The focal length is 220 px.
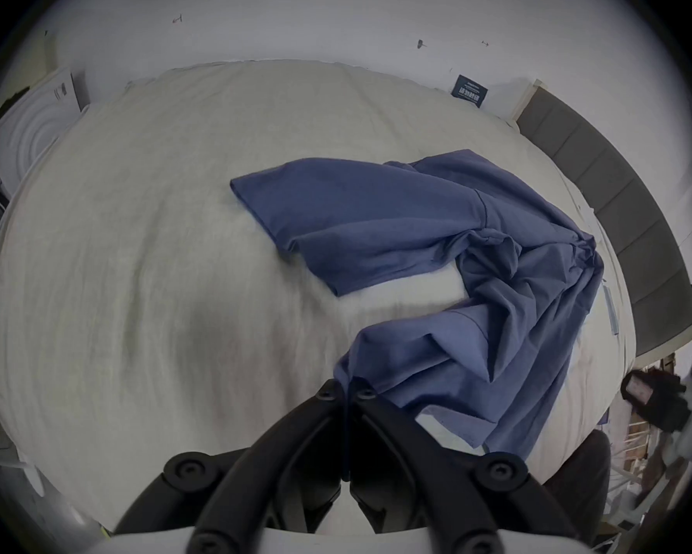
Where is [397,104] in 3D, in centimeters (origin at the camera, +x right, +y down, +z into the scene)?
(9.9, -32.8, 33.2)

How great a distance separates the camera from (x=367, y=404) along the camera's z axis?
8.3 cm

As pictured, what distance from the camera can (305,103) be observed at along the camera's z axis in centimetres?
26.8

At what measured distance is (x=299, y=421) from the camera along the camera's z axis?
72 millimetres

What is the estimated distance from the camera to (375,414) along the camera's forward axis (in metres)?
0.076

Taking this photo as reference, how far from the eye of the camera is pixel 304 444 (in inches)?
2.42

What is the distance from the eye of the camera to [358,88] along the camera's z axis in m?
0.313

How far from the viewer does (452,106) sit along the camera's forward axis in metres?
0.446

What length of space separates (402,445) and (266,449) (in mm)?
45

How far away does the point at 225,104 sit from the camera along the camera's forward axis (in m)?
0.227

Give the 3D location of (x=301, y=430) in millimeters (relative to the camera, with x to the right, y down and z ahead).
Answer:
(-16, 56, 67)

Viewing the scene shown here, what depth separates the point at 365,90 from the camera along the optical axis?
1.042 ft

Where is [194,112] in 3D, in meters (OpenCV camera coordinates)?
(-0.212, -0.236, 0.206)

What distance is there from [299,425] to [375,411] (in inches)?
1.20
